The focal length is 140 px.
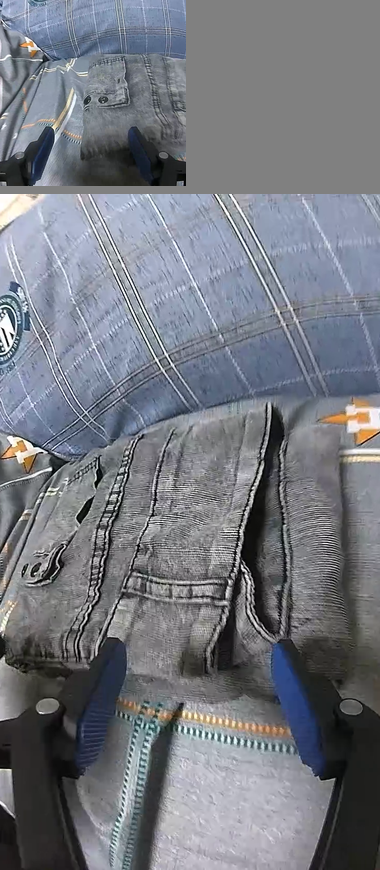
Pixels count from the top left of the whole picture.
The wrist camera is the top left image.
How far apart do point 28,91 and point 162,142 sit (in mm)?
331

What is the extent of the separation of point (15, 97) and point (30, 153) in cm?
28.7

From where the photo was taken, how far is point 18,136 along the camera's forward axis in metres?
0.230

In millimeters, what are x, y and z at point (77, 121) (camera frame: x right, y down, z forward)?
(-28, 52, 241)

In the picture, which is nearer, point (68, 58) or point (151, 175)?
point (151, 175)

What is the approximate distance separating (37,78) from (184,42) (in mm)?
525

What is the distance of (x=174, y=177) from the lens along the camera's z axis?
5.4cm

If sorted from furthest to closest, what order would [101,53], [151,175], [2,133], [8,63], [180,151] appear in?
1. [101,53]
2. [8,63]
3. [2,133]
4. [180,151]
5. [151,175]

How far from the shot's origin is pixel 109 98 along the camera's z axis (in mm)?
202

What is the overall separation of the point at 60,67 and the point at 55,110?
7.32 inches

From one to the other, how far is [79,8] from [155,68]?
1.074 feet

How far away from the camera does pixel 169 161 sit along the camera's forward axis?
2.68 inches

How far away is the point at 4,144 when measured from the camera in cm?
20.4

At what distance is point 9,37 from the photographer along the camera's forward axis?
15.26 inches

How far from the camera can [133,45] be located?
1.405 ft

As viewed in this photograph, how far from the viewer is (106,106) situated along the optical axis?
193mm

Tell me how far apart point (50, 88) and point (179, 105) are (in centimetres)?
28.8

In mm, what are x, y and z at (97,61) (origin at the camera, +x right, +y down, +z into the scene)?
(11, -68, 289)

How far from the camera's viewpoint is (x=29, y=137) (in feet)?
0.734

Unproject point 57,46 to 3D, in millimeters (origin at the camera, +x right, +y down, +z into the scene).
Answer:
(-128, -169, 461)

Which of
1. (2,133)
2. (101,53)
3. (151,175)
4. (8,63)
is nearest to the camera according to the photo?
(151,175)

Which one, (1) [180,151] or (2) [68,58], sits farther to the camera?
(2) [68,58]
